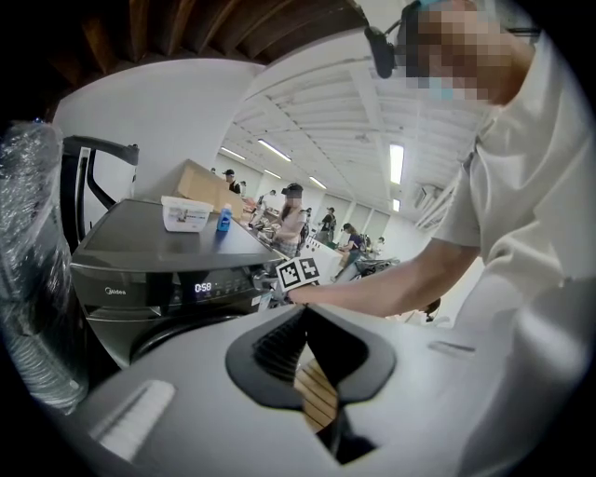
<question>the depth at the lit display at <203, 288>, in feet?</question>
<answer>around 1.0ft</answer>
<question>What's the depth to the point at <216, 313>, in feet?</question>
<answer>around 1.1ft</answer>
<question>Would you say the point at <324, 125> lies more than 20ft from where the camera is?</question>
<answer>no</answer>
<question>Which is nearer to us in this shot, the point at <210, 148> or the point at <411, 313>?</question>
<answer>the point at <210, 148></answer>
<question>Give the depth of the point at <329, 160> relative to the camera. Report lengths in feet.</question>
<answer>around 11.8ft</answer>
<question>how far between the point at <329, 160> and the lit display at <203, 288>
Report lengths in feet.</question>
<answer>around 13.6ft</answer>
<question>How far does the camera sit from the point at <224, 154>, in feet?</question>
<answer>around 15.1ft</answer>
